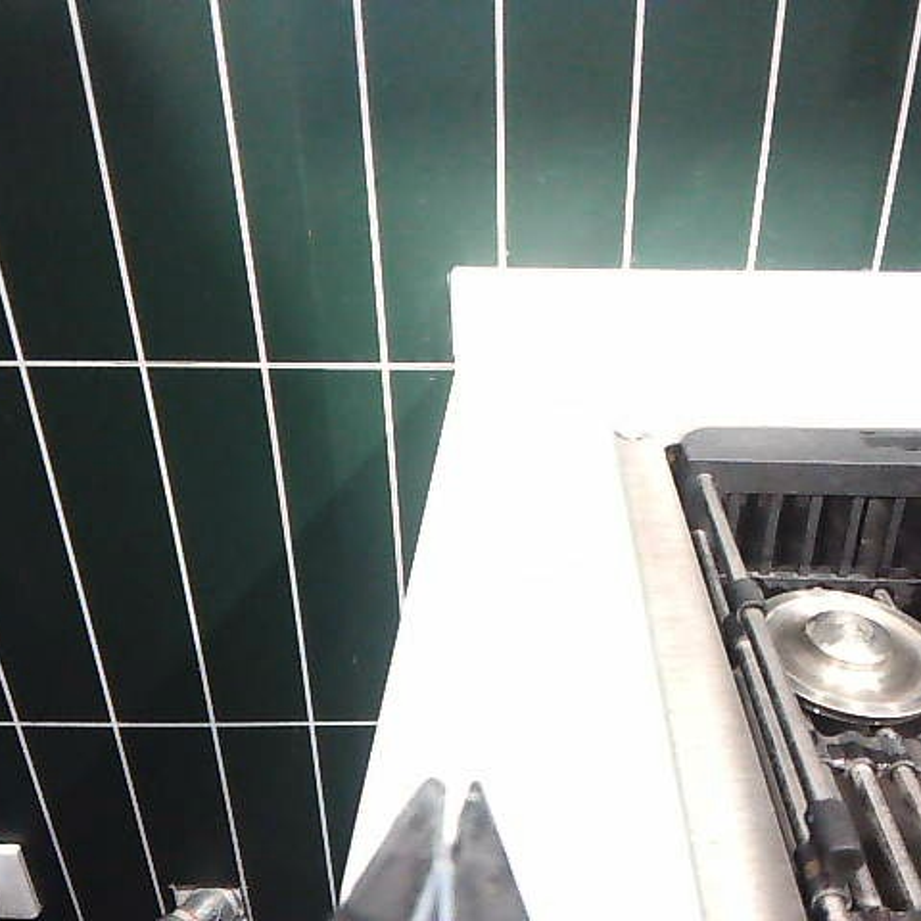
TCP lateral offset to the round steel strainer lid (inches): 6 to the right
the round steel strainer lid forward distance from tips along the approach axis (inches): 9
